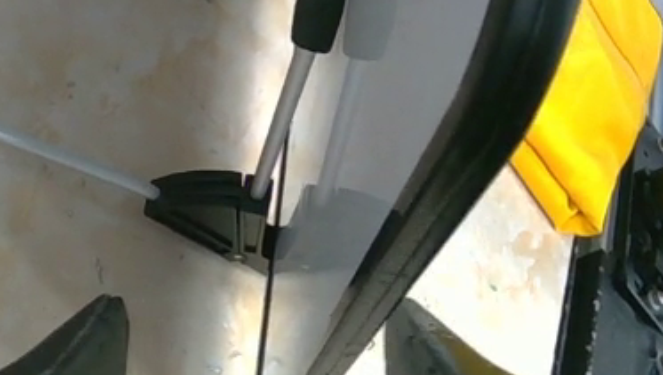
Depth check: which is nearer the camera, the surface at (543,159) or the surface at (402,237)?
The surface at (402,237)
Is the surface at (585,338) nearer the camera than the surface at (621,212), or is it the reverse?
The surface at (585,338)
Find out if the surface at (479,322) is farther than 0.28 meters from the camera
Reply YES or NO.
YES
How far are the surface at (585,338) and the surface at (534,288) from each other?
Approximately 0.045 meters
